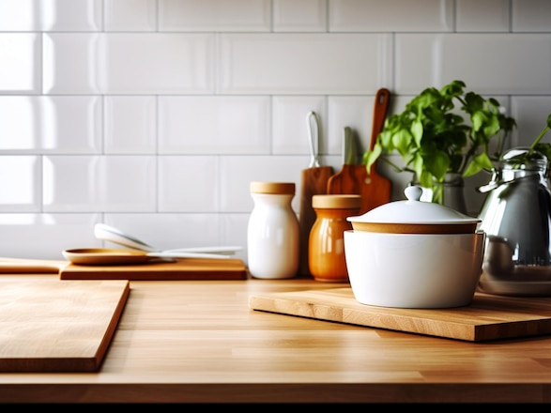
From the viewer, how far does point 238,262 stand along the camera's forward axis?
5.11ft

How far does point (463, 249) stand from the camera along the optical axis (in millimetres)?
968

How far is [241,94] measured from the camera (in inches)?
63.8

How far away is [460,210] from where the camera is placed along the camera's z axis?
154 centimetres

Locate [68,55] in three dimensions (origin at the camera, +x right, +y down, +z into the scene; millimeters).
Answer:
(-433, -316, 1616)

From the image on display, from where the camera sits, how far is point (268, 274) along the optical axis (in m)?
1.48

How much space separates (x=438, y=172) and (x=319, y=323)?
21.5 inches

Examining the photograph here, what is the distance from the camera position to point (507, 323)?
870mm

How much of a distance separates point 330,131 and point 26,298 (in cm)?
77

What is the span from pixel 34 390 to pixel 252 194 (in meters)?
0.87

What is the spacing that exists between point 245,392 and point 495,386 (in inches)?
8.3

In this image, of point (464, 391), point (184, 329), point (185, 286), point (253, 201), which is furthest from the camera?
point (253, 201)

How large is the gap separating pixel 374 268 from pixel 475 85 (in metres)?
0.79

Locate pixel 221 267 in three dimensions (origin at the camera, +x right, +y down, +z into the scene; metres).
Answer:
(-0.10, 0.12, 1.45)

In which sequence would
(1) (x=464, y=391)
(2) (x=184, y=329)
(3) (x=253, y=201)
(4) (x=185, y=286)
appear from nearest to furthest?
1. (1) (x=464, y=391)
2. (2) (x=184, y=329)
3. (4) (x=185, y=286)
4. (3) (x=253, y=201)

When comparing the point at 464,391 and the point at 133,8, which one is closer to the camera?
the point at 464,391

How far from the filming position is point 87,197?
162cm

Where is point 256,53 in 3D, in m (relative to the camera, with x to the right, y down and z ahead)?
(-0.04, -0.32, 1.62)

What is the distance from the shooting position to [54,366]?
692mm

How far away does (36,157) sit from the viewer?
63.6 inches

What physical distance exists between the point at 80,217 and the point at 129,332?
0.78 meters

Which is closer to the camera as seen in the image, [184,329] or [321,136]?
[184,329]

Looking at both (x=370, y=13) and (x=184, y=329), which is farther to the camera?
(x=370, y=13)
